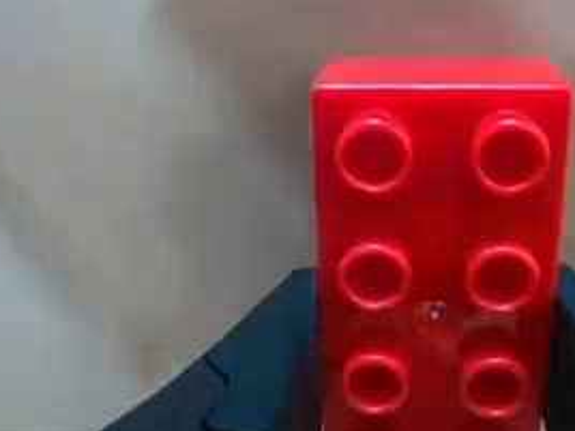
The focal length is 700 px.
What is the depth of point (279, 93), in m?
0.109
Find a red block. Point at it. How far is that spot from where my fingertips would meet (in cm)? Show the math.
Where the fingertips would meet: at (424, 297), depth ≈ 10.9 cm
Red block: at (440, 129), depth ≈ 8.1 cm
Ahead = object depth - fingertip depth = 8.1 - 10.9 = -2.8 cm
Right of the fingertips ≈ -0.1 cm
Down from the fingertips ≈ -2.4 cm
Total distance = √(ahead² + right² + down²) = √((-2.8)² + (-0.1)² + (-2.4)²) = 3.7 cm
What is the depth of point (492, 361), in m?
0.086
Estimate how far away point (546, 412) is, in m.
0.090
